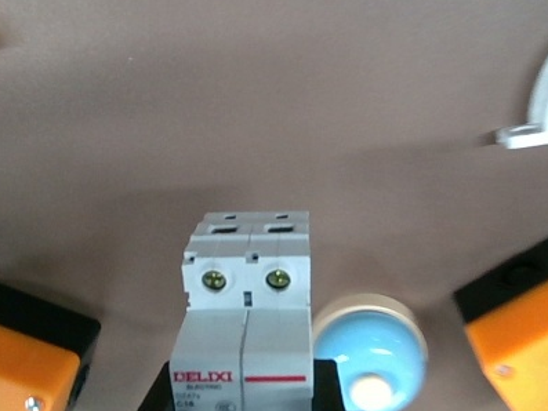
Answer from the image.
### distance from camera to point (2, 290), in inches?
Estimated at 11.9 inches.

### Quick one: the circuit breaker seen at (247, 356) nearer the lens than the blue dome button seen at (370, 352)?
Yes

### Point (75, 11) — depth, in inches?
I'd say 9.8 inches.

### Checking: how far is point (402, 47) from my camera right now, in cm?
I'd estimate 24.3 centimeters.

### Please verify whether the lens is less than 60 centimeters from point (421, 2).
Yes

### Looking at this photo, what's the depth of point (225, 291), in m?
Its depth is about 0.150 meters.

